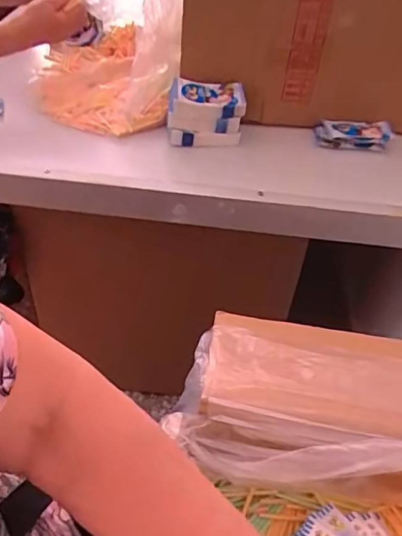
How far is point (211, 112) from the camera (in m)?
0.681
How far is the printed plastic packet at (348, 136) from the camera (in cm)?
73.0
